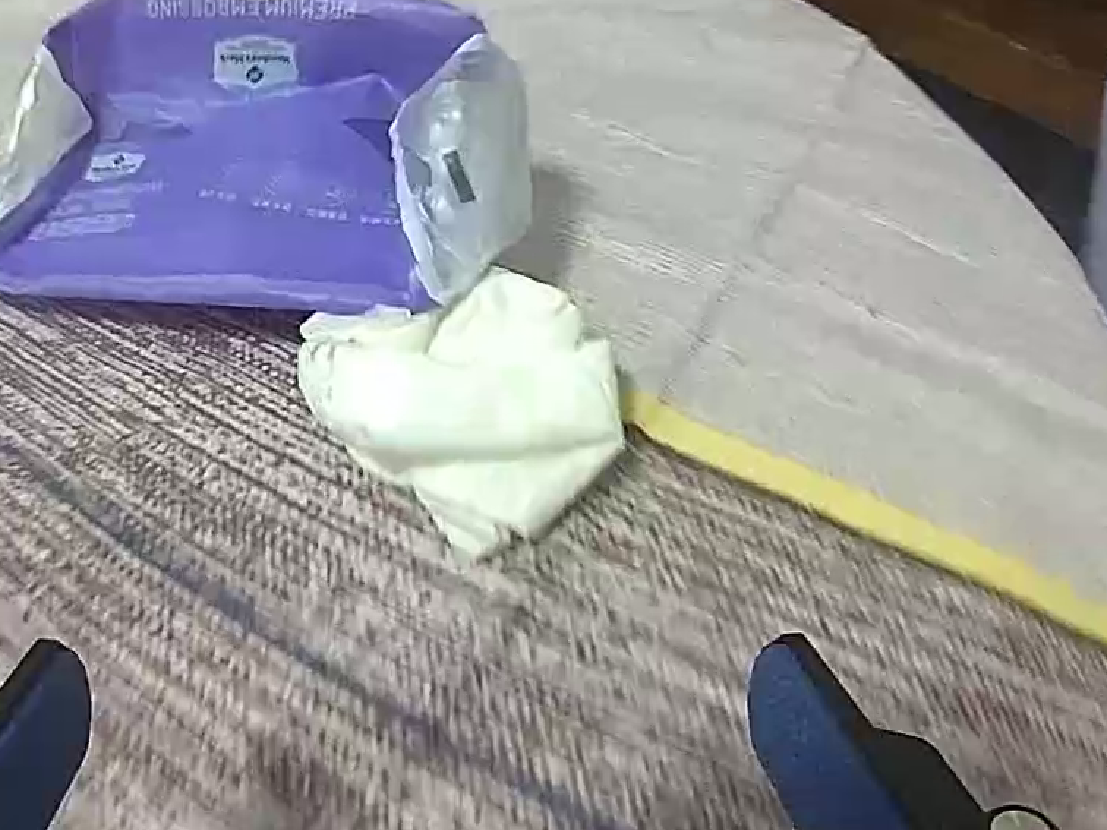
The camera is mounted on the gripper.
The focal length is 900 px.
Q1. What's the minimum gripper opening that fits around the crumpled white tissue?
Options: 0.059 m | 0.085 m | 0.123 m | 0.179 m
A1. 0.059 m

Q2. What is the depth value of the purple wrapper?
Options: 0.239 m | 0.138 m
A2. 0.239 m

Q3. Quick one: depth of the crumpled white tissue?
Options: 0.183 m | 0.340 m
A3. 0.183 m

